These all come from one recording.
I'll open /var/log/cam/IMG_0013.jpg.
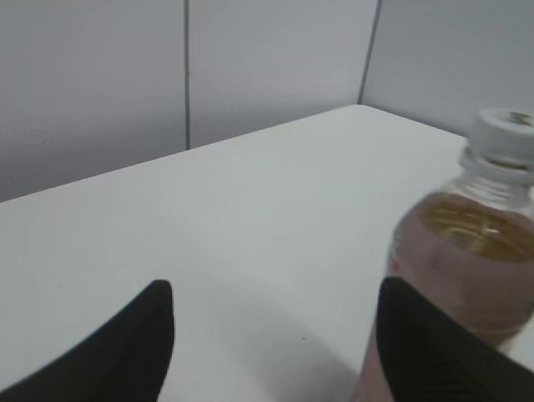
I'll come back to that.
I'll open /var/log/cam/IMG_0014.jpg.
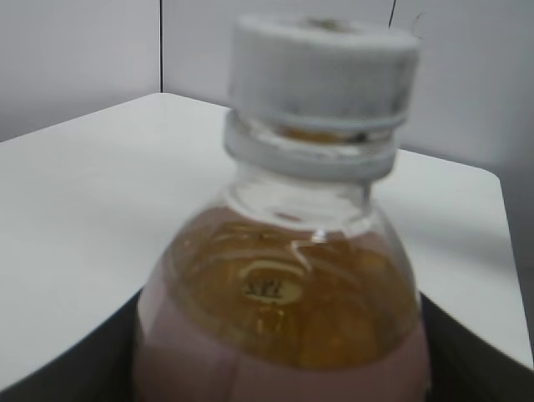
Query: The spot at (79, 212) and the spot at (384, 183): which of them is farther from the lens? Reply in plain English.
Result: The spot at (384, 183) is the farther one.
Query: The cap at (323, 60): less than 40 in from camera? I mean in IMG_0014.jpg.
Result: Yes
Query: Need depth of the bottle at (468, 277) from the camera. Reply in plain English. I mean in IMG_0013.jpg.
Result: 6.2 in, roughly.
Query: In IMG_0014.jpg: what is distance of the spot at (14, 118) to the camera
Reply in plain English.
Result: About 22.8 in.
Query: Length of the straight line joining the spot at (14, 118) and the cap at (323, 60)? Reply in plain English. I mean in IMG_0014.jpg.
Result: About 17.2 in.
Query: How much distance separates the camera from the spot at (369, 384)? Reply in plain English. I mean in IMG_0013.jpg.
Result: About 8.5 in from the camera.
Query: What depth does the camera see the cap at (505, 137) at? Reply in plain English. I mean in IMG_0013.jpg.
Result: Close to 5.7 in.
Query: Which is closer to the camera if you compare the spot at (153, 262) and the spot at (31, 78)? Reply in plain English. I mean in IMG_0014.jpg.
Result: The spot at (153, 262) is the nearer one.
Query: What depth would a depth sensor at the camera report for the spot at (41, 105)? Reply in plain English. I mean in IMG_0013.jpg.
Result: About 21.1 in from the camera.
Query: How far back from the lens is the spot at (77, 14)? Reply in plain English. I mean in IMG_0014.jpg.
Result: It's 23.8 in away.
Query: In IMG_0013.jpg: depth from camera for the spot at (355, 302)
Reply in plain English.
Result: Estimated at 14.3 in.
